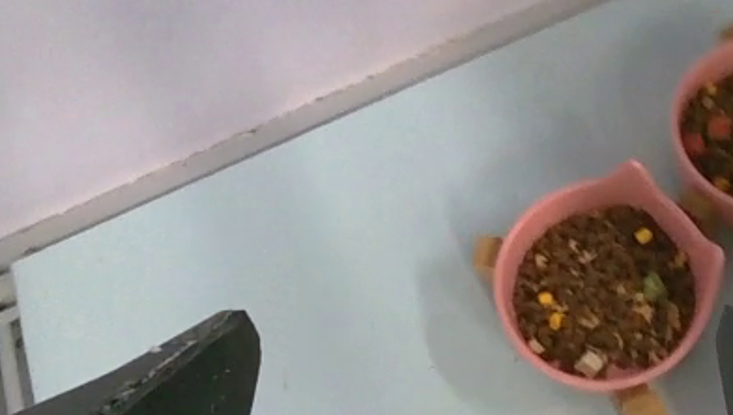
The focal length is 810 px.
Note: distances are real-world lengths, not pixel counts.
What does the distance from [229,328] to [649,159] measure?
1.492ft

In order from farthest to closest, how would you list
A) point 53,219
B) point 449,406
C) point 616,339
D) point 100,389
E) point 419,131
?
point 53,219 → point 419,131 → point 449,406 → point 616,339 → point 100,389

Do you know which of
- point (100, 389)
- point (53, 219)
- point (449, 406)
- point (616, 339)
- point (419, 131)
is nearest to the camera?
point (100, 389)

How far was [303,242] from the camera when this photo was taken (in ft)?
1.90

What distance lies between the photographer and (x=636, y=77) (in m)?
0.56

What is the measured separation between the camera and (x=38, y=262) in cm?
63.5

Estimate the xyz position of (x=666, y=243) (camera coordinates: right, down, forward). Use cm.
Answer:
(18.4, 2.2, 47.1)

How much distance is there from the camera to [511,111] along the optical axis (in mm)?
581

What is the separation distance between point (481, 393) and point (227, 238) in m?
0.22

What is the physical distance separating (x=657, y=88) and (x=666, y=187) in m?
0.08

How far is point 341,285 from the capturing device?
0.56 meters

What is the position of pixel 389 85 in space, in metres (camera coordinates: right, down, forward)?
(0.020, -0.093, 0.620)

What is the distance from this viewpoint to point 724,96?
0.50 metres

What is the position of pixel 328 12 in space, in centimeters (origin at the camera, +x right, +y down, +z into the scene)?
(-2.4, -13.3, 56.3)

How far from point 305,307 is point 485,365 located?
0.428 ft

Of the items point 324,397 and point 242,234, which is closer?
point 324,397

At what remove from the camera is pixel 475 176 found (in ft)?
1.86

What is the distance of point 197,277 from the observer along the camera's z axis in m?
0.59

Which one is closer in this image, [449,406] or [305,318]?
[449,406]

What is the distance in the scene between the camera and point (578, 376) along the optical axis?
0.46m

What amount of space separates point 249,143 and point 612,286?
30.1cm

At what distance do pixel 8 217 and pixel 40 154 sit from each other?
0.07 metres

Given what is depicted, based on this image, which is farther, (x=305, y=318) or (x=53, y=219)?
(x=53, y=219)
